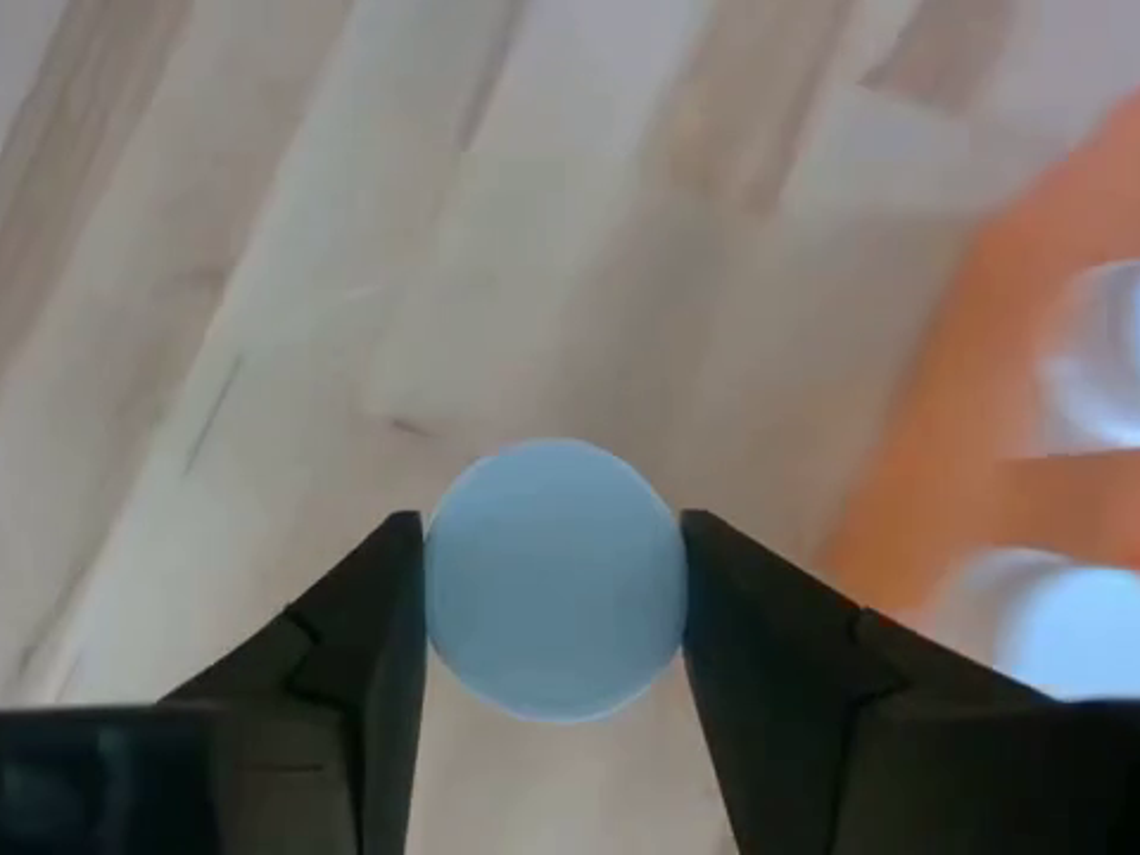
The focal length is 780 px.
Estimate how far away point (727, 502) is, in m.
0.21
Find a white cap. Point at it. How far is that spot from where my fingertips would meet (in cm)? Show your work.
Where the fingertips would meet: at (569, 556), depth ≈ 10.9 cm
White cap: at (554, 542), depth ≈ 10.0 cm
Forward = object depth - fingertip depth = 10.0 - 10.9 = -0.9 cm
Right of the fingertips ≈ -0.3 cm
Down from the fingertips ≈ -0.3 cm
Total distance = √(forward² + right² + down²) = √((-0.9)² + (-0.3)² + (-0.3)²) = 1.0 cm
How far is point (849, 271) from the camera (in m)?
0.21
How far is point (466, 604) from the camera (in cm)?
10.0
